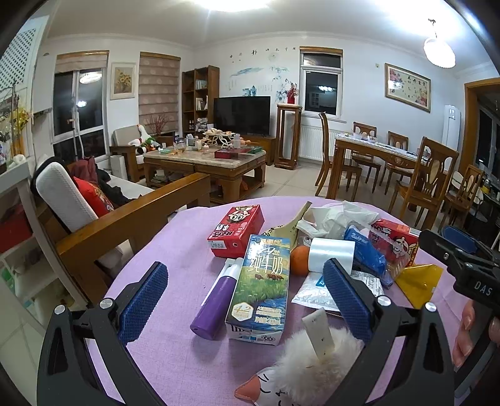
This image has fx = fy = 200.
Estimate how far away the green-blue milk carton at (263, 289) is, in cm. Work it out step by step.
Actual size ≈ 5.5 cm
Opposite edges: (235, 287), (288, 292)
Size in pixels = √((288 - 235)² + (292 - 287)²) = 53 px
Depth = focal length × actual size / size in pixels = 200 × 5.5 / 53 = 20.8 cm
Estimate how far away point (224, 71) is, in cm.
367.4
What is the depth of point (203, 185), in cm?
109.6
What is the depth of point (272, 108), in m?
3.600
